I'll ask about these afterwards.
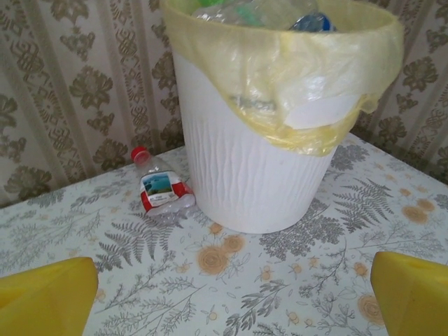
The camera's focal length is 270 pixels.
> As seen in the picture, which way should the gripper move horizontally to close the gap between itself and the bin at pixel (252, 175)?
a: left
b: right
b
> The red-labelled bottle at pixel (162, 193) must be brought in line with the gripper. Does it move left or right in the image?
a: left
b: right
b
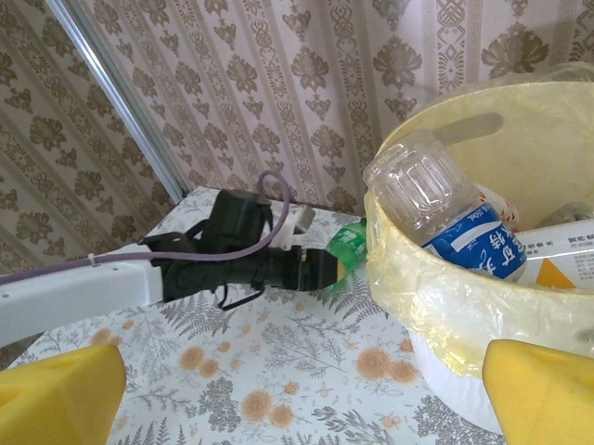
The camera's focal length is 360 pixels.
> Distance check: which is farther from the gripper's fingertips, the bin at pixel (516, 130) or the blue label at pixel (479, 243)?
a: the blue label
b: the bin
b
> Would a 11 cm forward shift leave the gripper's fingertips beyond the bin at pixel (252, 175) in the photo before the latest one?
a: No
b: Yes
a
